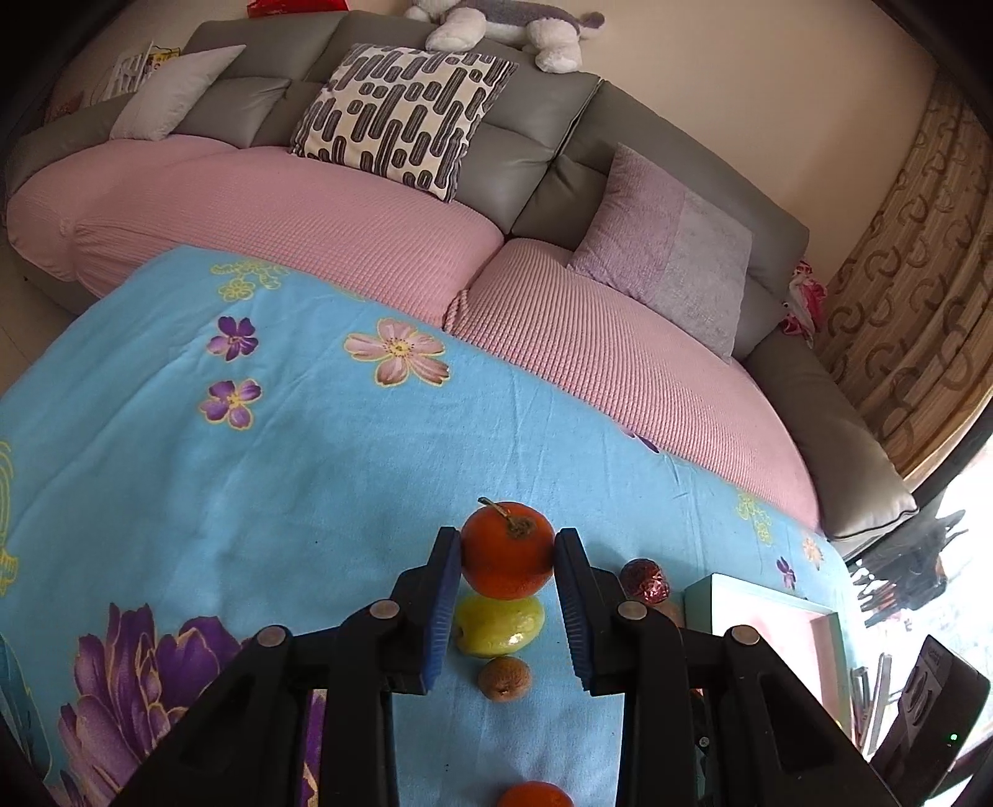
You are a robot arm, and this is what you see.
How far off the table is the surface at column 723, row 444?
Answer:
0.000 meters
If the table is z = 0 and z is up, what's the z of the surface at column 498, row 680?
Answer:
0.015 meters
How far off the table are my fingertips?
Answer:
0.085 meters
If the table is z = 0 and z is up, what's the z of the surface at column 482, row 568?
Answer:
0.092 meters
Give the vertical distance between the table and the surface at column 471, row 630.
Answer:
0.020 meters
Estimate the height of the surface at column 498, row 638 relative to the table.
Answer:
0.022 meters
